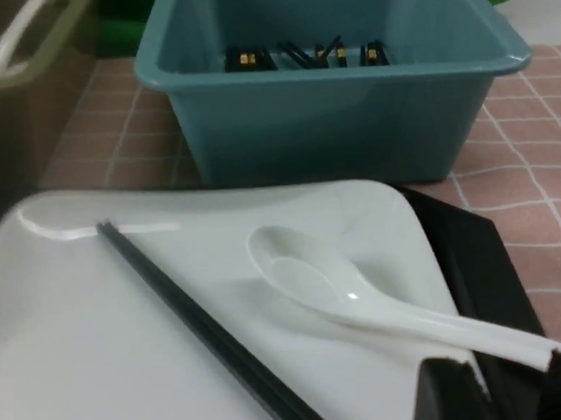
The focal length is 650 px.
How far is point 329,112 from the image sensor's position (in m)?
0.395

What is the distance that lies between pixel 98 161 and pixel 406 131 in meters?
0.227

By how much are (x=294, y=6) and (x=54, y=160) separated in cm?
27.9

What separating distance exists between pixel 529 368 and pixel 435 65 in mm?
182

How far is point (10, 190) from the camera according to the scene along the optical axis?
44.1cm

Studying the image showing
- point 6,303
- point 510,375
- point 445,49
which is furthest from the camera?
point 445,49

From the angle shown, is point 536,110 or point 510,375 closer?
point 510,375

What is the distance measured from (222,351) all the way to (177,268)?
0.248 feet

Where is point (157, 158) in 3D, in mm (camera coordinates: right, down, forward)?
(-92, -39, 484)

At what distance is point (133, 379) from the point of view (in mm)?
302

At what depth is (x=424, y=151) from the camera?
0.427 metres

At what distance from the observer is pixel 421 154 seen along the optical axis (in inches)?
16.87

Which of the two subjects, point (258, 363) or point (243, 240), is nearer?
point (258, 363)

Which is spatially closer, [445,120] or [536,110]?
[445,120]

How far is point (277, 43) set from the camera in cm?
64.3

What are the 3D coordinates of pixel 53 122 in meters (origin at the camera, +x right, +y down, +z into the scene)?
(-0.165, -0.063, 0.471)

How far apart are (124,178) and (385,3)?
31.8 cm

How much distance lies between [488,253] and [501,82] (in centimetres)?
28.3

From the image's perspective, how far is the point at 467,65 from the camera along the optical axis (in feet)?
1.234

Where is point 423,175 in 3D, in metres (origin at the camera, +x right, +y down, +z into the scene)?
(0.098, -0.023, 0.444)

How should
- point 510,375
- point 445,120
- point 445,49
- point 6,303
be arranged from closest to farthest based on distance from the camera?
1. point 510,375
2. point 6,303
3. point 445,120
4. point 445,49

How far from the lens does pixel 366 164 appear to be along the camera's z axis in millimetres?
434

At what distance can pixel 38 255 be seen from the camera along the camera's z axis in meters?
0.369
